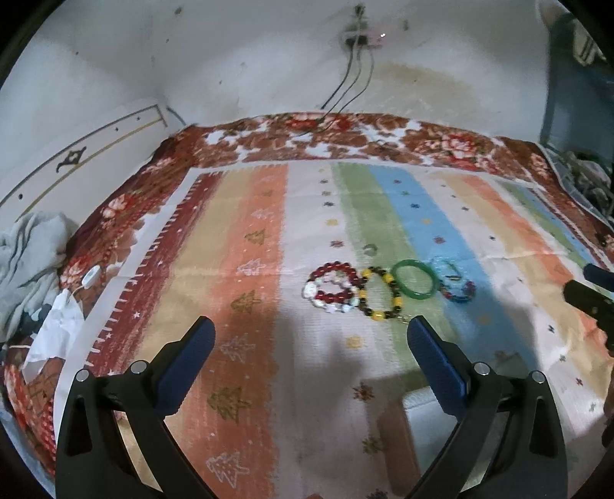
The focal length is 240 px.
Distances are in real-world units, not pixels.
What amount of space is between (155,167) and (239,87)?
1.730ft

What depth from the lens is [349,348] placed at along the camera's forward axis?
0.798 ft

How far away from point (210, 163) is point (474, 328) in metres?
0.79

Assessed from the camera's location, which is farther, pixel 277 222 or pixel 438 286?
pixel 277 222

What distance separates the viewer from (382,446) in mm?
156

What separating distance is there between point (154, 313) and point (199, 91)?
42.08 inches

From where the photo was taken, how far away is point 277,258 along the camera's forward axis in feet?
1.17

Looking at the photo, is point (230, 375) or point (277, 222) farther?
point (277, 222)

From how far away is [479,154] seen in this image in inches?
29.84

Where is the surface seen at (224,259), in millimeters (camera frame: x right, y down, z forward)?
(-137, 9, 356)

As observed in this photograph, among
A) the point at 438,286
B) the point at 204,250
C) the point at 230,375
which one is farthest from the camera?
the point at 204,250

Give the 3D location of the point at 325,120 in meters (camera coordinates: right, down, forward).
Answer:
(0.060, -0.565, 0.890)

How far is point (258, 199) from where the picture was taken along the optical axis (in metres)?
0.50

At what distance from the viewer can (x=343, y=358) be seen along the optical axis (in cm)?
23.5

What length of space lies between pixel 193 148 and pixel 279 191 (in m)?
0.52

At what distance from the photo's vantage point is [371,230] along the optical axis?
411 mm

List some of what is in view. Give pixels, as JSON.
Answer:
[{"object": "open metal tin", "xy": [417, 429]}, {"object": "green bangle", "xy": [415, 278]}, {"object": "blue bead bracelet", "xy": [456, 283]}, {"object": "grey garment", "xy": [27, 254]}, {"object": "small ring", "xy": [369, 250]}]

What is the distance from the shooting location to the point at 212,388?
0.20 metres
